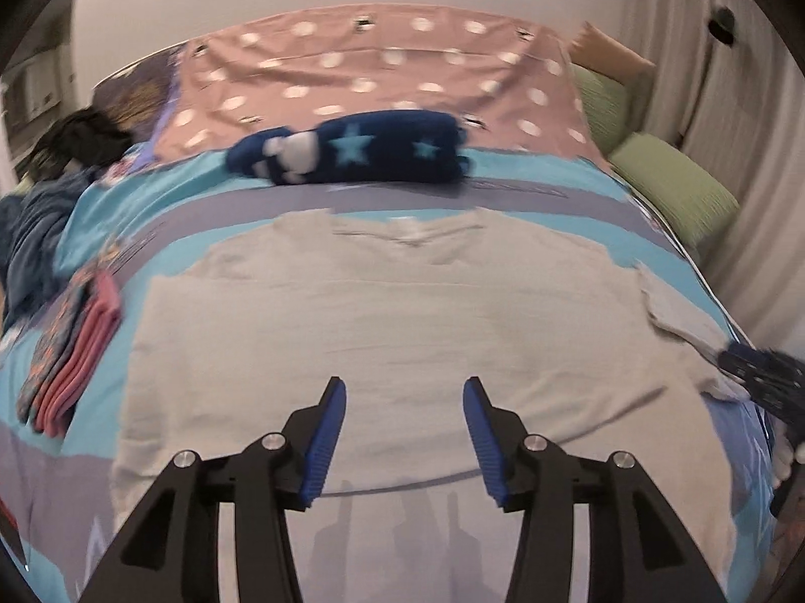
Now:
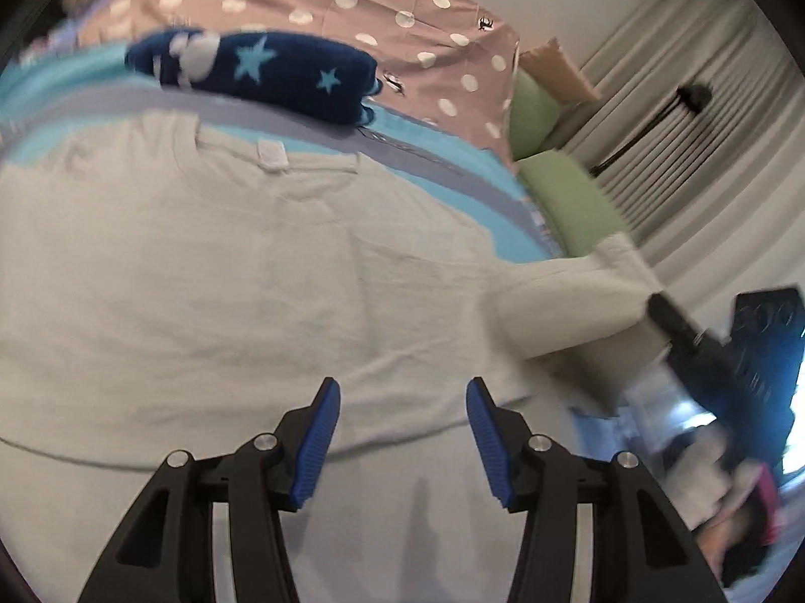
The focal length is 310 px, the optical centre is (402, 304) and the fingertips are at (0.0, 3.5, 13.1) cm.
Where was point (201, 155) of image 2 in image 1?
[345, 243]
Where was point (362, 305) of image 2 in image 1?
[516, 339]
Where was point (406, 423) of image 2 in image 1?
[566, 426]
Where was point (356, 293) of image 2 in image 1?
[509, 330]
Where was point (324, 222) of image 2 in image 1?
[468, 277]
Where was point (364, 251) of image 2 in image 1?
[507, 293]
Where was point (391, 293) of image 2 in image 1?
[537, 323]
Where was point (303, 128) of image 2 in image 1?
[421, 196]
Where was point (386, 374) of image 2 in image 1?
[547, 390]
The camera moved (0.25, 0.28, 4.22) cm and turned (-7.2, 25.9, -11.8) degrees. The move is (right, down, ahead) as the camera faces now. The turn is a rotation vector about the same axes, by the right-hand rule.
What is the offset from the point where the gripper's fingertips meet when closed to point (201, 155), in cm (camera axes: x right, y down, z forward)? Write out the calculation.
Same point in image 1: (345, 243)
Lens distortion: too large to triangulate
Depth by eye: about 16.8 cm
Right of the camera: about -14.4 cm
Down from the camera: about -10.7 cm
From the fingertips = (right, down, depth) - fingertips = (-14.4, -10.7, 16.8) - (0.0, 3.5, 13.1) = (-14.4, -14.2, 3.7) cm
Between the fingers? no
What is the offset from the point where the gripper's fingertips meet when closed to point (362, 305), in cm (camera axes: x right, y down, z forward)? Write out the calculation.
Same point in image 1: (516, 339)
Lens distortion: small
Without the rotation = (516, 339) rotated by (7.2, -25.9, 11.8) degrees = (367, 306)
Shift in x = 367 - 362 = 5 px, too small to triangulate
Depth by eye: about 17.9 cm
Right of the camera = (x - centre x) * depth / focal length = (362 - 402) * 17.9 / 310 = -2.3 cm
Down from the camera = (y - centre y) * depth / focal length = (305 - 304) * 17.9 / 310 = 0.1 cm
From the fingertips = (right, down, depth) - fingertips = (-2.3, 0.1, 17.9) - (0.0, 3.5, 13.1) = (-2.3, -3.4, 4.8) cm
Between the fingers? no
